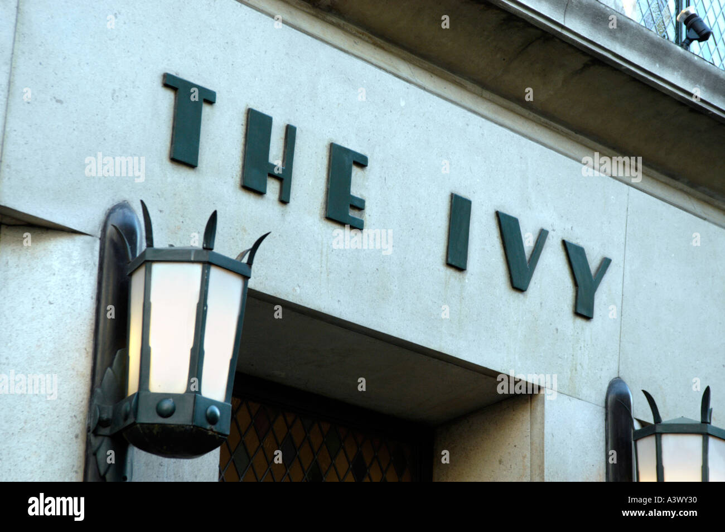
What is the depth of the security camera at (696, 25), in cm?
935.2
